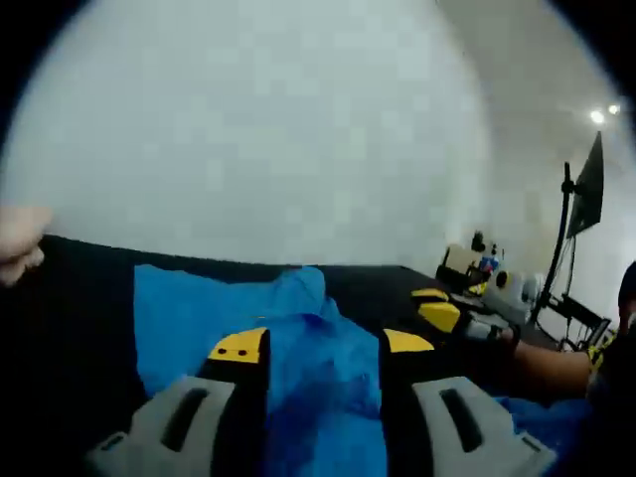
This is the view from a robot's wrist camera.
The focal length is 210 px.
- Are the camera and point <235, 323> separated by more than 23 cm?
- No.
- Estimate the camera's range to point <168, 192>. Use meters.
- About 0.268 m.
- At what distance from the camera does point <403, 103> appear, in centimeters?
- About 53.3 cm.
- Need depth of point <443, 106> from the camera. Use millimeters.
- About 692 mm.
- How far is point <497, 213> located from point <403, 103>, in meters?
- About 1.982 m.
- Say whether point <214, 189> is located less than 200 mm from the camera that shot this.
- No.
